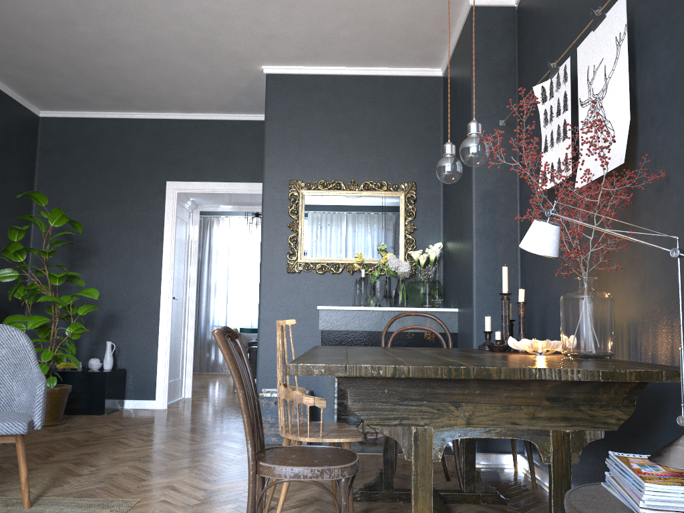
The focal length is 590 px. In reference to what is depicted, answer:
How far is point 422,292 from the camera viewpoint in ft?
14.7

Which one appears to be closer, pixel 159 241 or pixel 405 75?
pixel 405 75

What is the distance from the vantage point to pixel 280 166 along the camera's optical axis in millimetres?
4925

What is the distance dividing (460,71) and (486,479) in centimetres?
276

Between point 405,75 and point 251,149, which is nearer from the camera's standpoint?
point 405,75

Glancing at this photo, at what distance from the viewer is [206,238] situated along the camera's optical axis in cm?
1066

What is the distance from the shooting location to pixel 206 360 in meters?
10.4

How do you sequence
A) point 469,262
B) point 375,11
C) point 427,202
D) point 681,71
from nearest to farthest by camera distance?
point 681,71, point 469,262, point 375,11, point 427,202

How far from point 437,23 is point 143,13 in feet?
6.84

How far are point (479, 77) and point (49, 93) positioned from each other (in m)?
4.12

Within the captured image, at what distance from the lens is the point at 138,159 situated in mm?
6098

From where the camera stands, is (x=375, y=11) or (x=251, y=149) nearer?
(x=375, y=11)

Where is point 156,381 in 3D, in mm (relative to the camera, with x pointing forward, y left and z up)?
(5827, 1824, -1139)

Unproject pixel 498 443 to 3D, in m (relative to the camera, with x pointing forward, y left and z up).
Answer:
(3.61, -0.95, -1.08)

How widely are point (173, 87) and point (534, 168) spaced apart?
425 cm

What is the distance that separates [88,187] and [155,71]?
162 centimetres

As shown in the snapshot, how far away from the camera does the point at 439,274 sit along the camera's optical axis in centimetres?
483

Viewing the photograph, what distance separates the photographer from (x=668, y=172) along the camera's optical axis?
6.66 ft

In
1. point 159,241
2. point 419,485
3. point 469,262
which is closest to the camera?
point 419,485

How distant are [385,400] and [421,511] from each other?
32 cm

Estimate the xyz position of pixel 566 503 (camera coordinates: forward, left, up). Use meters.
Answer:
(1.29, -0.49, -0.52)

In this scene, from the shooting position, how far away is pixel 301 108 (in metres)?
4.98

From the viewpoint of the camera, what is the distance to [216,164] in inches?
240
